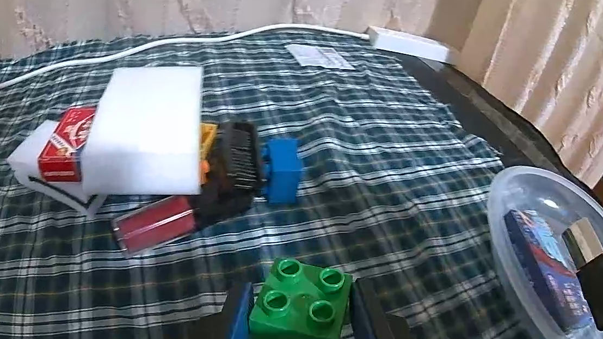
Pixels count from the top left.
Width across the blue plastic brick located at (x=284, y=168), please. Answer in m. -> 0.024 m
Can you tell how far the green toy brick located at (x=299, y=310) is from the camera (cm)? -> 10.9 cm
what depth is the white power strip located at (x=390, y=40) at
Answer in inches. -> 19.9 in
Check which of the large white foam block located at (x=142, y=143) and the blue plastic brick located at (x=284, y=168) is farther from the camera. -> the blue plastic brick
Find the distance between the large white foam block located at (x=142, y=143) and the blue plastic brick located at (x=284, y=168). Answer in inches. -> 3.7 in
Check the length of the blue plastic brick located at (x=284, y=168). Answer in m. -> 0.045 m
